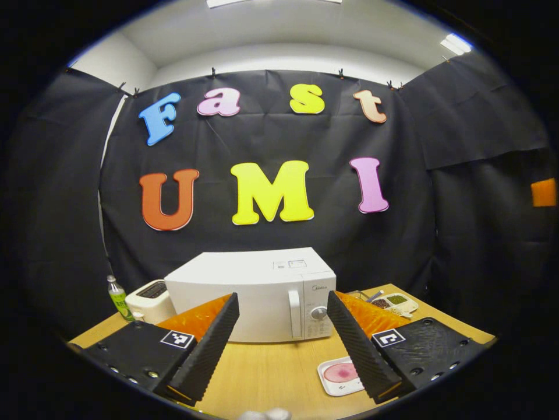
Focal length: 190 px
How far is the microwave @ x=250, y=294 from me, looking through this camera? No need to be exact. -> 35 centimetres
What's the 3D distance the point at x=188, y=243 to the microwave @ x=250, y=294? No need to be exact. -> 47 centimetres
i need the depth for the point at x=162, y=164
No need to be exact. -> 70 centimetres
